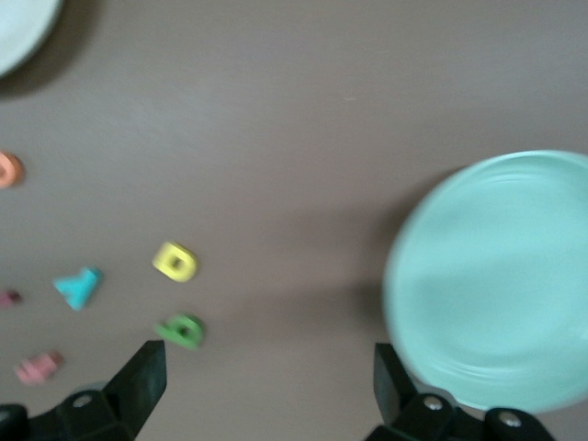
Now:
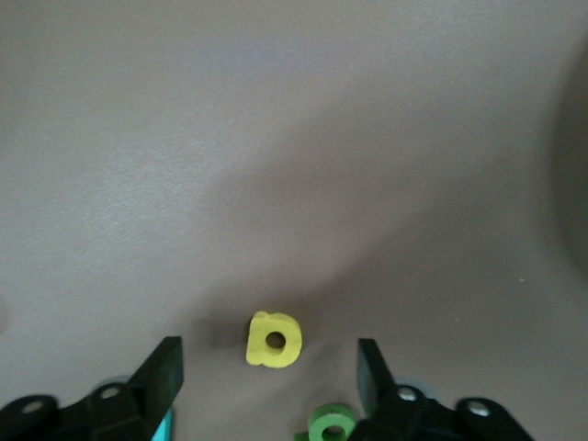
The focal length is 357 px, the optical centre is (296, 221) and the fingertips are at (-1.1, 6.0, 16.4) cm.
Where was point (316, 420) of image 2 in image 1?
[176, 318]
